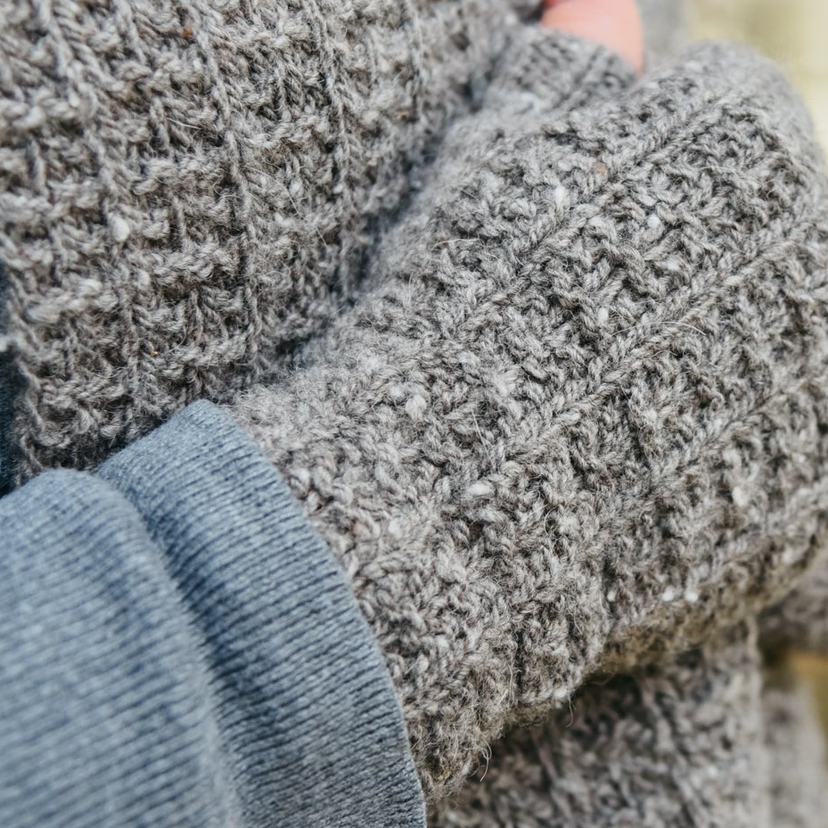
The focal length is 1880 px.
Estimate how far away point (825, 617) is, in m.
0.401
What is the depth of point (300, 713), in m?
0.296
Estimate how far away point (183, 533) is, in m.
0.294
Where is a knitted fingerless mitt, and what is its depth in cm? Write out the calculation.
Pixel: (587, 388)
Edge pixels: (416, 757), (764, 61)
Apparent size = sqrt((764 - 416)**2 + (757 - 61)**2) = 778 px
True size ~ 13.5 cm
Distance = focal length * true size / apparent size = 1880 * 13.5 / 778 = 32.6 cm
